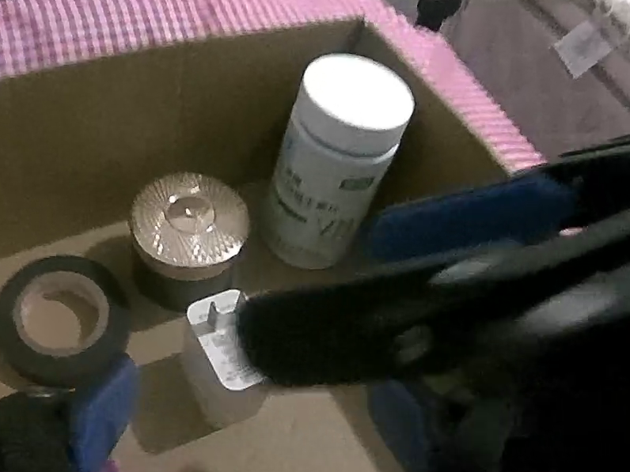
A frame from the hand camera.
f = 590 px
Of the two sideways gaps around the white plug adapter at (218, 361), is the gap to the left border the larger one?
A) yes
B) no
B)
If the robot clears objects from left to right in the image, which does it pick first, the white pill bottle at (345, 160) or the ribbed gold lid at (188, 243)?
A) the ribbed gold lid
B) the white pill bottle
A)
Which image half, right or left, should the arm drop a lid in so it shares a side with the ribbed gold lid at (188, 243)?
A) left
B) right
A)
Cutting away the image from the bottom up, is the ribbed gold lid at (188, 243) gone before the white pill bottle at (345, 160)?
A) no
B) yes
B)
